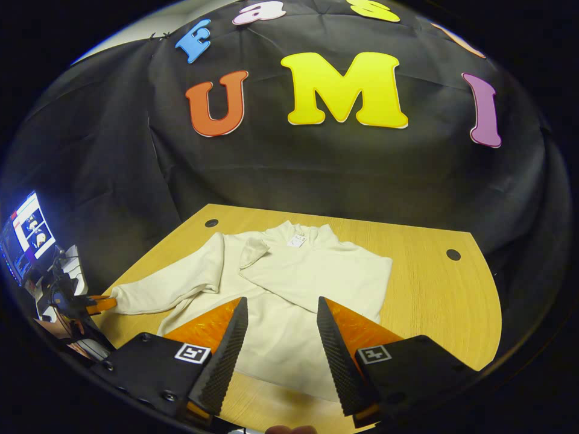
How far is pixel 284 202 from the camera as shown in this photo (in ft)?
2.426

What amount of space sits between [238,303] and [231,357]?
2.14 inches

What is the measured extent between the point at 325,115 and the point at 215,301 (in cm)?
64.5

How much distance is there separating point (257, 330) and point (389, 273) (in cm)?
34.7

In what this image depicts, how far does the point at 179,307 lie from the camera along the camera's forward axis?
34.6 cm

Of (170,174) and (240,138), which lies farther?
(170,174)

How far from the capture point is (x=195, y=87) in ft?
1.808

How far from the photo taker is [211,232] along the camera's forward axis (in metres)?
0.666

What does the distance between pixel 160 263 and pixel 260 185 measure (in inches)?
19.11

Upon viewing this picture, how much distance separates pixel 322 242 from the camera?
566 mm

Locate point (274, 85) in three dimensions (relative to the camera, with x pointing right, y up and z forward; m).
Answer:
(-0.043, 0.482, 0.491)

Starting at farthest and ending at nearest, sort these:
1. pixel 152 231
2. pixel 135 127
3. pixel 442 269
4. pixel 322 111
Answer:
pixel 152 231 → pixel 135 127 → pixel 322 111 → pixel 442 269

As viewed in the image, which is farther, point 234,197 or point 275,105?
point 234,197

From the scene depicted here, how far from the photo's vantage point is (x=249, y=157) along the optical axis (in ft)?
2.212

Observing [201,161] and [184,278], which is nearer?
[184,278]

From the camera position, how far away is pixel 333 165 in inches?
23.34

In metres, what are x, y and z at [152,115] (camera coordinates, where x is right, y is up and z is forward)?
(-0.696, 0.602, 0.674)

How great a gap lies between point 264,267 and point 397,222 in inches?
19.21

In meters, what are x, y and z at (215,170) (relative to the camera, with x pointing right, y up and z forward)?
(-0.311, 0.226, 0.759)

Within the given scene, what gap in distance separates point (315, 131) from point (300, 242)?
39.1 centimetres

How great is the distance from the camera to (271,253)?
1.775ft

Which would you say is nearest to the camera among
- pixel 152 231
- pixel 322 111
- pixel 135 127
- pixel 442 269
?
pixel 442 269

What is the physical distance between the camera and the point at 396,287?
1.277ft
